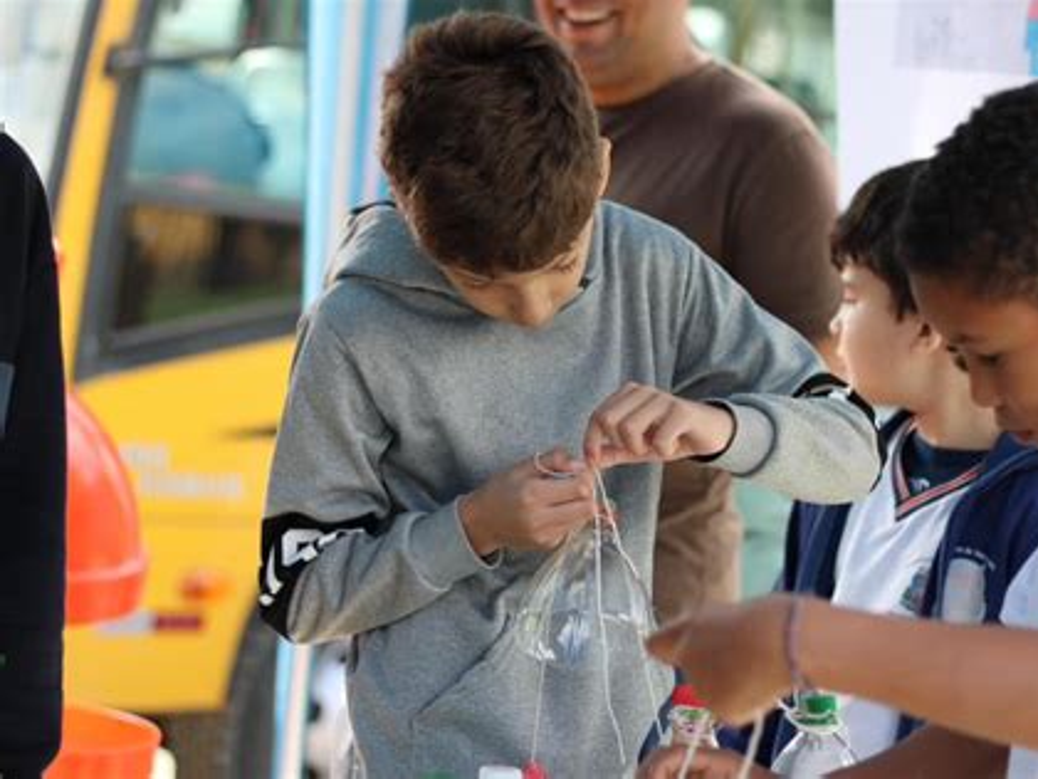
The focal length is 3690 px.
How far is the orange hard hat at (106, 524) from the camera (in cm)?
585.2
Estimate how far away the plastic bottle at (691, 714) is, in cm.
404.6
